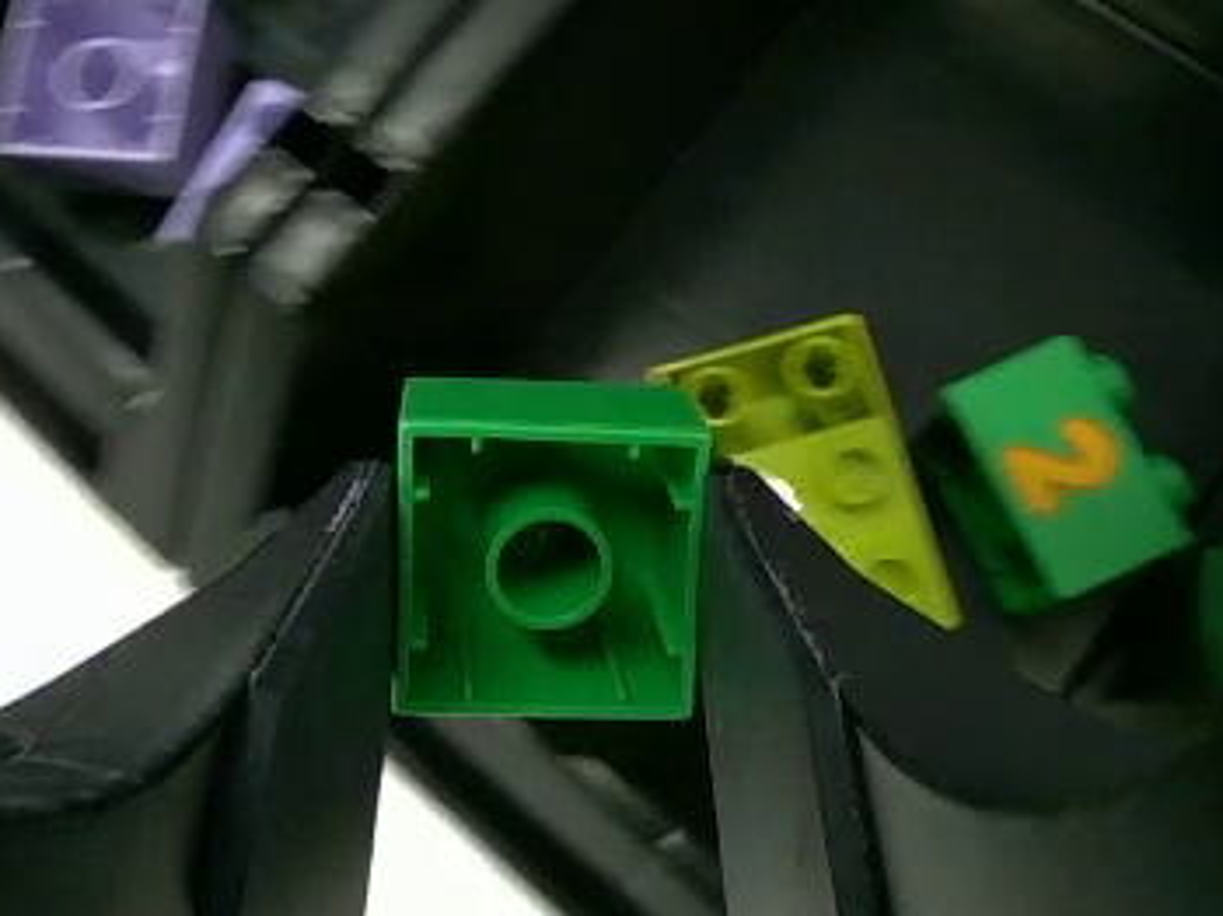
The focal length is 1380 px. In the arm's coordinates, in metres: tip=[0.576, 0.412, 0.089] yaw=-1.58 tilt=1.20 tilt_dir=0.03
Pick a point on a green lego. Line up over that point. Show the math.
Green lego: at (550, 582)
Spot straight below the gripper: (544, 494)
Offset right in the image ≈ 0.001 m
Offset up in the image ≈ -0.010 m
Image right, in the arm's axes = (cos(yaw), sin(yaw)) = (cos(-1.58), sin(-1.58)) = (-0.009, -1.000)
Image up, in the arm's axes = (-sin(yaw), cos(yaw)) = (1.000, -0.009)
Move = offset right × image right + offset up × image up = 0.001 × (-0.009, -1.000) + (-0.010) × (1.000, -0.009) = (-0.010, -0.001) m
Goal = tip + move = (0.576, 0.412) + (-0.010, -0.001) = (0.566, 0.411) m
Distance to move = √((-0.010)² + (-0.001)²) = 0.010 m
Lined up before the move (within 0.02 m)? 0.010 < 0.02, so yes
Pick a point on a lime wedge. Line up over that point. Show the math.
Lime wedge: at (822, 456)
Spot straight below the gripper: (544, 494)
Offset right in the image ≈ 0.034 m
Offset up in the image ≈ 0.014 m
Image right, in the arm's axes = (cos(yaw), sin(yaw)) = (cos(-1.58), sin(-1.58)) = (-0.009, -1.000)
Image up, in the arm's axes = (-sin(yaw), cos(yaw)) = (1.000, -0.009)
Move = offset right × image right + offset up × image up = 0.034 × (-0.009, -1.000) + 0.014 × (1.000, -0.009) = (0.014, -0.034) m
Goal = tip + move = (0.576, 0.412) + (0.014, -0.034) = (0.590, 0.378) m
Distance to move = √(0.014² + (-0.034)²) = 0.037 m
Lined up before the move (within 0.02 m)? 0.037 ≥ 0.02, so no
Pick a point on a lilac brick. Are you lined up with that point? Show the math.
Lilac brick: at (103, 71)
Spot straight below the gripper: (544, 494)
Offset right in the image ≈ -0.080 m
Offset up in the image ≈ 0.083 m
Image right, in the arm's axes = (cos(yaw), sin(yaw)) = (cos(-1.58), sin(-1.58)) = (-0.009, -1.000)
Image up, in the arm's axes = (-sin(yaw), cos(yaw)) = (1.000, -0.009)
Move = offset right × image right + offset up × image up = -0.080 × (-0.009, -1.000) + 0.083 × (1.000, -0.009) = (0.084, 0.079) m
Goal = tip + move = (0.576, 0.412) + (0.084, 0.079) = (0.660, 0.491) m
Distance to move = √(0.084² + 0.079²) = 0.115 m
Lined up (within 0.02 m)? 0.115 ≥ 0.02, so no
